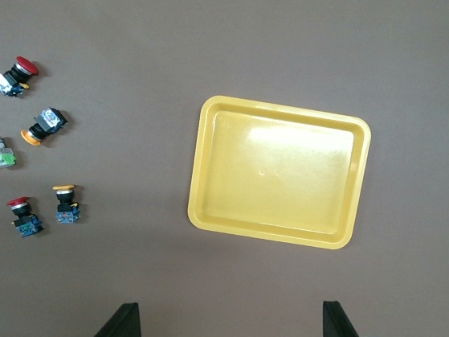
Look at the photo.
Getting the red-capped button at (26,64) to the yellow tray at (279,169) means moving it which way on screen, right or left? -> right
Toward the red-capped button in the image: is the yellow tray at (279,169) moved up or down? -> up
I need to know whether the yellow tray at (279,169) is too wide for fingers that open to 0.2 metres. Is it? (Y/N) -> Y
